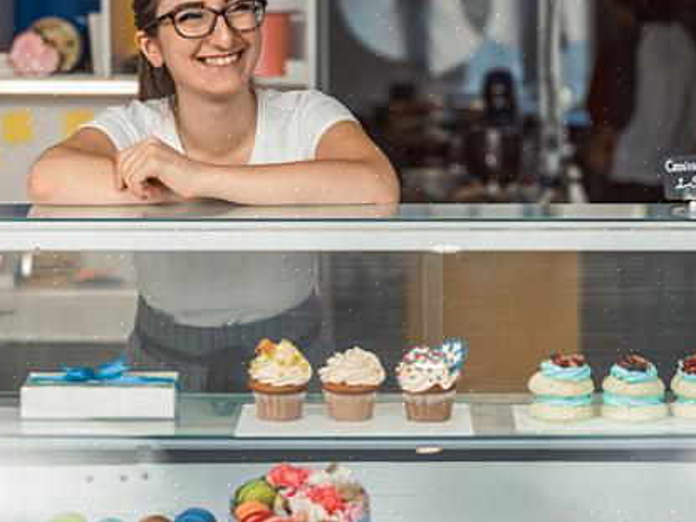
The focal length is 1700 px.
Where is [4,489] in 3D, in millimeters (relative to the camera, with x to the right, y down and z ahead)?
(-499, 331, 2496)

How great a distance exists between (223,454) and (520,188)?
16.9 feet

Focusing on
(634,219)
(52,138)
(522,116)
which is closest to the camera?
(634,219)

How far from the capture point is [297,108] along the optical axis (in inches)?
115

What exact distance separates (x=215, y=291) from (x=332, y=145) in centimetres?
46

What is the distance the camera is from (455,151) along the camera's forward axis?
25.0ft

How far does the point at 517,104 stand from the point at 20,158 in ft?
9.27

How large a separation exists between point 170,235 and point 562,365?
581 millimetres

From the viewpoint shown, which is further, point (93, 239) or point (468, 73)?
point (468, 73)

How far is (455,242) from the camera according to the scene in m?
2.33

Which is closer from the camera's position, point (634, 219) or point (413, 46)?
point (634, 219)

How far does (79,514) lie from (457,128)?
5.30 meters

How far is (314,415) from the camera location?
239 cm

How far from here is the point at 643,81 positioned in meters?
7.26

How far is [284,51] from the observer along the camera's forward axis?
5143 mm

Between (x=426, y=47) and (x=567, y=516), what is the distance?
548cm

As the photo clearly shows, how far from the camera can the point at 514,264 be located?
7.92 feet

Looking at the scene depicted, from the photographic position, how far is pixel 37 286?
248 cm

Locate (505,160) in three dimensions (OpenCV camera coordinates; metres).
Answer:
(0.70, -0.45, 7.58)

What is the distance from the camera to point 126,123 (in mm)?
2867

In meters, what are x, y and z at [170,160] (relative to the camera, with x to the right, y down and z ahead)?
(-0.26, -0.15, 2.49)

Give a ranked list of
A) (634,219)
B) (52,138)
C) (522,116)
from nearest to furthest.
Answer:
1. (634,219)
2. (52,138)
3. (522,116)

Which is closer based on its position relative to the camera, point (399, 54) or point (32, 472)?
point (32, 472)
